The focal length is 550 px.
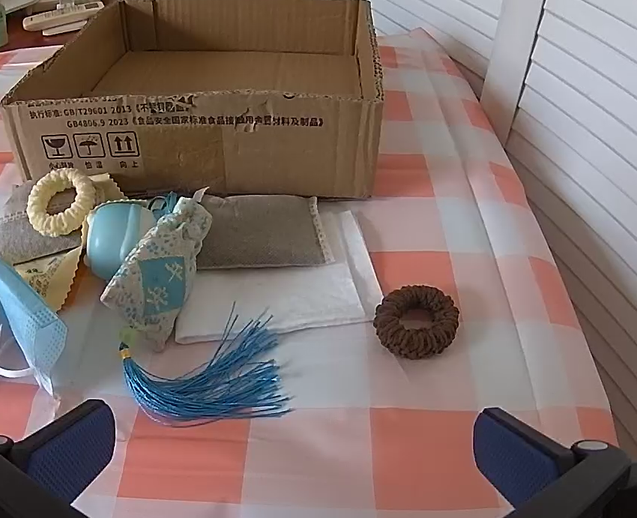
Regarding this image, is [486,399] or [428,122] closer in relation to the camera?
[486,399]

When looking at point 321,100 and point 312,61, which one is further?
point 312,61

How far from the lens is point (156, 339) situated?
27.7 centimetres

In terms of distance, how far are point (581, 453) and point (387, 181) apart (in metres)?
0.325

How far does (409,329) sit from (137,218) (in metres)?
0.160

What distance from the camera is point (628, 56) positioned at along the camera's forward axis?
1.188 feet

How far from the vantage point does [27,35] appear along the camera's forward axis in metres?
0.765

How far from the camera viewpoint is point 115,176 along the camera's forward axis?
1.191ft

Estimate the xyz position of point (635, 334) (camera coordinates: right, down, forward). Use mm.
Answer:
(274, 62, 423)

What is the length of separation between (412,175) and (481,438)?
11.80 inches

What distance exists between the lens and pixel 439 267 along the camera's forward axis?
0.336 meters

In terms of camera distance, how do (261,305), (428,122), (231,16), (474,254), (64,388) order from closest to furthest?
(64,388) < (261,305) < (474,254) < (428,122) < (231,16)

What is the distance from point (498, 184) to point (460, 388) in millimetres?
195

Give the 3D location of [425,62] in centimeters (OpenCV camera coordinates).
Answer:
(11.7, -21.3, 57.4)

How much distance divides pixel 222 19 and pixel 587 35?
0.348m

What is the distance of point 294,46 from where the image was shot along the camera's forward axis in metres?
0.545

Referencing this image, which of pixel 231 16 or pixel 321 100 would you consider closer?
pixel 321 100

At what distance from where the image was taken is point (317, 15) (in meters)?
0.525

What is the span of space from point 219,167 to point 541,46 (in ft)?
1.012

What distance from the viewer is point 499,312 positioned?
31.4 centimetres

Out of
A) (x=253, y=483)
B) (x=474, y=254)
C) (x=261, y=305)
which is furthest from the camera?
(x=474, y=254)

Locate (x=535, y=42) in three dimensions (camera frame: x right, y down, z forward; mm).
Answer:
(197, -196, 451)

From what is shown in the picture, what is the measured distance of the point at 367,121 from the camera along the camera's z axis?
1.097 feet
